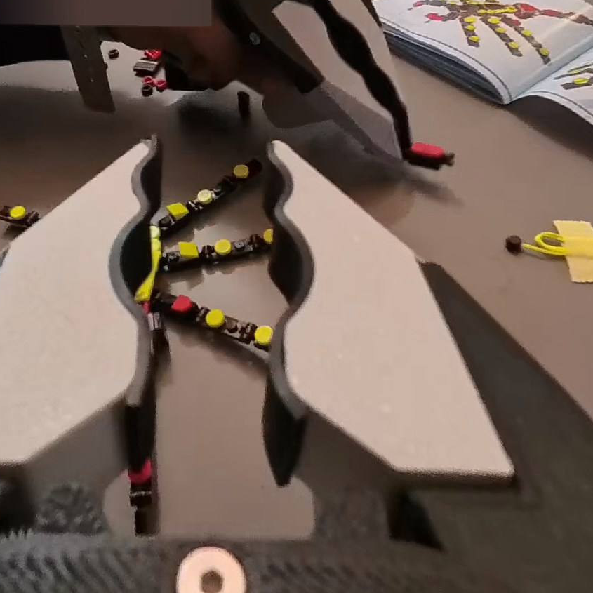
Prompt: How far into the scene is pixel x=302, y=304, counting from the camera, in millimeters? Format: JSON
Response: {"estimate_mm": 88}

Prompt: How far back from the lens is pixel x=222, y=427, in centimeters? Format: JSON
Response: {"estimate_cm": 23.2}

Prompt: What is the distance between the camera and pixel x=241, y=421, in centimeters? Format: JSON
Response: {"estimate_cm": 23.3}

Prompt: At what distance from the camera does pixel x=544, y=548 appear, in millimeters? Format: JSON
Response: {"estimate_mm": 66}

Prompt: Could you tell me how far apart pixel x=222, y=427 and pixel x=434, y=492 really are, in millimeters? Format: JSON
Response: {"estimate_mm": 172}

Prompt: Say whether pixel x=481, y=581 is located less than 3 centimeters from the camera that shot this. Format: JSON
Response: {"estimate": false}

